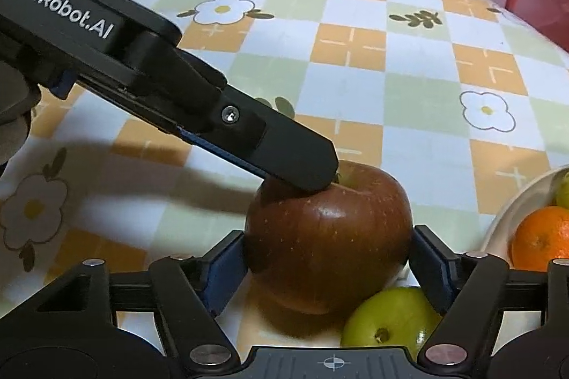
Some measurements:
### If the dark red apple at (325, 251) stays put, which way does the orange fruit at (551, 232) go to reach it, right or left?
left

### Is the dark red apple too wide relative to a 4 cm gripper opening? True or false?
true

